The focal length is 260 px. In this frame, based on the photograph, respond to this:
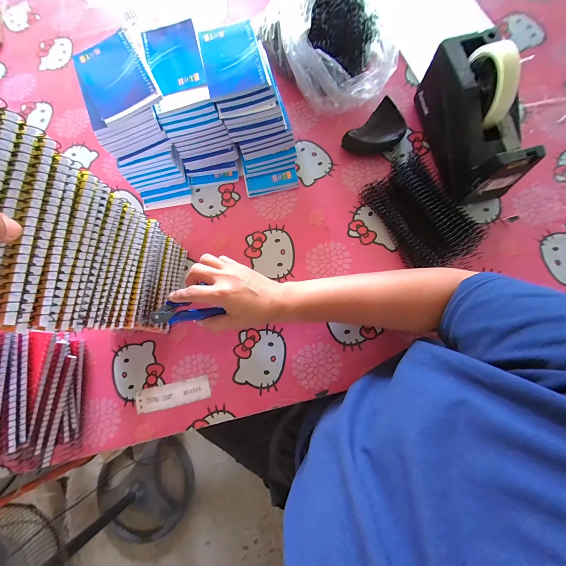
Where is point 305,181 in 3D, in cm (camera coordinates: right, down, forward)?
(3.7, -16.4, 41.7)

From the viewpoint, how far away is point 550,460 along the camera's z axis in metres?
0.139

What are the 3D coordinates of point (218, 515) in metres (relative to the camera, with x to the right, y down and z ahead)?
(-0.260, 0.936, 1.032)

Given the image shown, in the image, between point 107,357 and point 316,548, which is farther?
point 107,357

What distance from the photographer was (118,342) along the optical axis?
0.382 meters

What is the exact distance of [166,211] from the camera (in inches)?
16.59

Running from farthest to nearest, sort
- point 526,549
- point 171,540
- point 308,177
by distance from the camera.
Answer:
point 171,540 → point 308,177 → point 526,549

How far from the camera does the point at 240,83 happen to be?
0.349 metres

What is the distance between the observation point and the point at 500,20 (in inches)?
18.12

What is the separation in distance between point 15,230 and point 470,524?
318 mm

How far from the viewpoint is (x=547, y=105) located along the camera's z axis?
0.423 meters

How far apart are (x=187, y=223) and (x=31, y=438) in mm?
333

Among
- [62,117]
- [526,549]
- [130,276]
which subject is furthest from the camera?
[62,117]

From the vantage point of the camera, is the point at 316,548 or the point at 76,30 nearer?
the point at 316,548

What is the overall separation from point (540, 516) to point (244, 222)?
40.1 centimetres

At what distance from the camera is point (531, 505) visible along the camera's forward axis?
0.135 m

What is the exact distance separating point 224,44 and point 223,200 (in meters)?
0.214

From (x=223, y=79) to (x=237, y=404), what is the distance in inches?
17.67

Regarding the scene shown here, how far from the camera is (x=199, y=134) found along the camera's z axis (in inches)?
14.98

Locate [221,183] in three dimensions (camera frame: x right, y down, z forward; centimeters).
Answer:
(-10.2, -16.4, 42.5)

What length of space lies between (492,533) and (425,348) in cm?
14.7

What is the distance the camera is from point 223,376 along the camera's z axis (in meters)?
0.364

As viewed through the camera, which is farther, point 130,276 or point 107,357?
point 107,357
